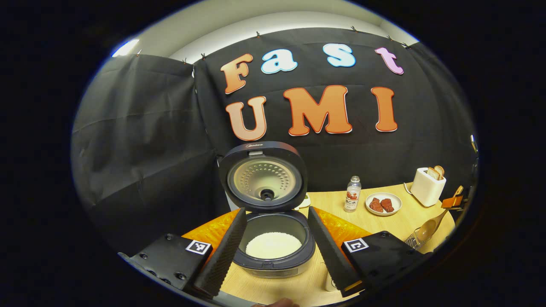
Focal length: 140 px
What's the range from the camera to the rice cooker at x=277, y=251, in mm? 324 millimetres
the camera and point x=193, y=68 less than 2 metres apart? yep
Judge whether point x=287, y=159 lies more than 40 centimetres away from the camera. nope
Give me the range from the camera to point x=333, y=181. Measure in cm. 76 centimetres
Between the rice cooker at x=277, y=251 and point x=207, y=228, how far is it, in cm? 36 centimetres
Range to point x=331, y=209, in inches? 23 inches
